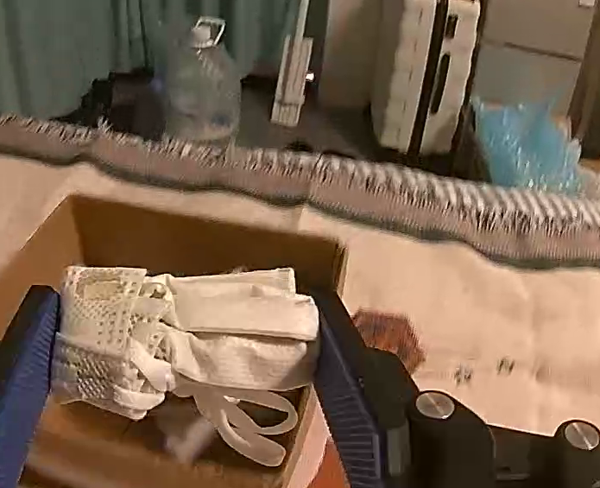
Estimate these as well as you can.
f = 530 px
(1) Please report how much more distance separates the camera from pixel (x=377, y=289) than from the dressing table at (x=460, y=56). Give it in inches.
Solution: I don't see the dressing table anywhere in the frame.
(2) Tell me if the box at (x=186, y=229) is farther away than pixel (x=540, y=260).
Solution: no
